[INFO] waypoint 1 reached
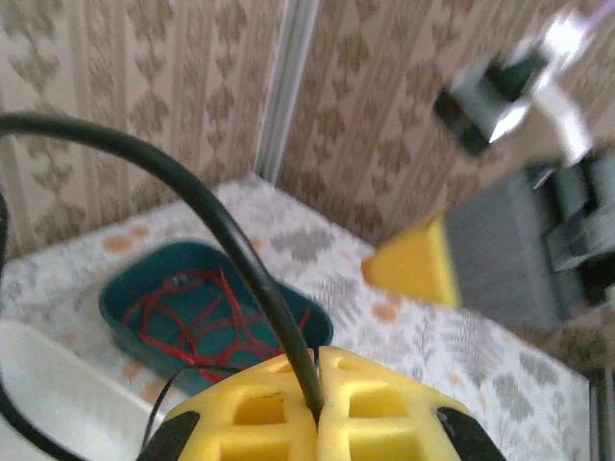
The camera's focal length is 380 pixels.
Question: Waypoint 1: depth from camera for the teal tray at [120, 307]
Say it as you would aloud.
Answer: forty-three centimetres

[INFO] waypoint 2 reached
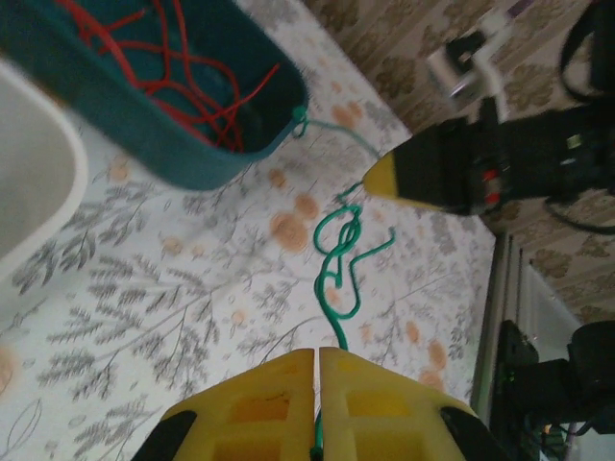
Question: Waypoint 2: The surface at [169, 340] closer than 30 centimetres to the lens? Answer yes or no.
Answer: yes

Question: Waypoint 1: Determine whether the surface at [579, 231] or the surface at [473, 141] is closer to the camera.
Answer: the surface at [579, 231]

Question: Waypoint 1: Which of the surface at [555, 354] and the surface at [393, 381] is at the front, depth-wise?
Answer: the surface at [393, 381]

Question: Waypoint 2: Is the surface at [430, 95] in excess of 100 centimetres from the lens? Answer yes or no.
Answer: no

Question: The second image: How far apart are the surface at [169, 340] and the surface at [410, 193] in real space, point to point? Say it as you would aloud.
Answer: eighteen centimetres

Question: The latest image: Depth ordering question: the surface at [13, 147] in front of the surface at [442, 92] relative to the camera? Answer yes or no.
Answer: yes

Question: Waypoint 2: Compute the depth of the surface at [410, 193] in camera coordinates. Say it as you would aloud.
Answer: twenty-six centimetres

